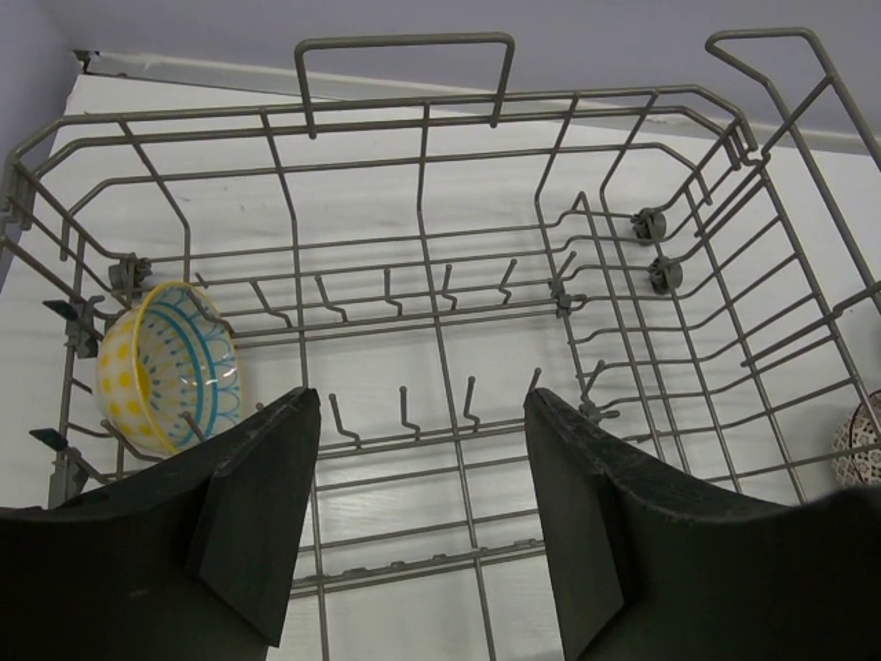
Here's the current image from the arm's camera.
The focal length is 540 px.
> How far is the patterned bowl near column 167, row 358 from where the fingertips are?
30.5 cm
